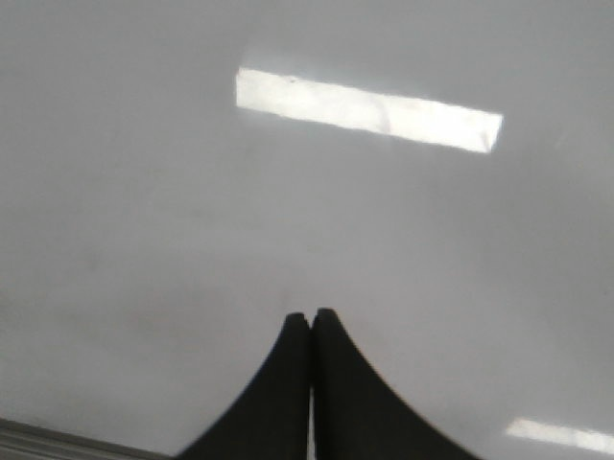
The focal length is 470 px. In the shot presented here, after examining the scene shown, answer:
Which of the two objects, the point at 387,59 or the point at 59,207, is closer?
the point at 59,207

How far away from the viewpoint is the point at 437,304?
0.615 ft

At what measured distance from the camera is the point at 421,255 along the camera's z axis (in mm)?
191

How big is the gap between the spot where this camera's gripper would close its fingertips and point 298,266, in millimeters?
71

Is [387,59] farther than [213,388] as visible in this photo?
Yes

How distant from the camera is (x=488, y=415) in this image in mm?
180

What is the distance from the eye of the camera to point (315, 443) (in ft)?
0.356

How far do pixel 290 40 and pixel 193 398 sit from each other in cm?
15.5

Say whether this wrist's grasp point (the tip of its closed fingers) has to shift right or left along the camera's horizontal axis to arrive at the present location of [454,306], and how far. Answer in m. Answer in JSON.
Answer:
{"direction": "right", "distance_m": 0.056}

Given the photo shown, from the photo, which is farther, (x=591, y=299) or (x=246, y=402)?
(x=591, y=299)

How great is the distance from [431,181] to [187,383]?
0.126 meters

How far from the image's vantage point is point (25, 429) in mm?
174

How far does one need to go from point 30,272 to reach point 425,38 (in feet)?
0.630

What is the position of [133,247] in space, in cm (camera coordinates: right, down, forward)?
(-7.0, 1.1, 18.6)

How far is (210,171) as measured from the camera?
0.195 metres

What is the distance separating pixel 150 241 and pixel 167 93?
0.064 metres

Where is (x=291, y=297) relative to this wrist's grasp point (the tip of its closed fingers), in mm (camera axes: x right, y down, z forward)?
(-8, -1, 67)

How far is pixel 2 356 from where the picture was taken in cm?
17.8

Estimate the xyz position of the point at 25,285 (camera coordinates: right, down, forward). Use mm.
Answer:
(-110, 25, 183)

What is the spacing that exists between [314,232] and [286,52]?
82 mm

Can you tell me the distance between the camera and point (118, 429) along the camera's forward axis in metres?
0.174

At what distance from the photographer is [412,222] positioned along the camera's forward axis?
0.194 meters

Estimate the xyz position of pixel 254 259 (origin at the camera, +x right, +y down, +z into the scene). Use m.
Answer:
(-0.022, 0.016, 0.187)

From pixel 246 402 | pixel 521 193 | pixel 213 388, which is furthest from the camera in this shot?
pixel 521 193

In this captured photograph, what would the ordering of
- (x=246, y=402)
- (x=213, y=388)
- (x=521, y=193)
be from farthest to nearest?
1. (x=521, y=193)
2. (x=213, y=388)
3. (x=246, y=402)

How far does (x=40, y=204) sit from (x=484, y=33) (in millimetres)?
203

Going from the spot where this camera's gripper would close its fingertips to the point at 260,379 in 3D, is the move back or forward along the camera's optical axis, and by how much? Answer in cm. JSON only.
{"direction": "back", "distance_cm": 3.4}
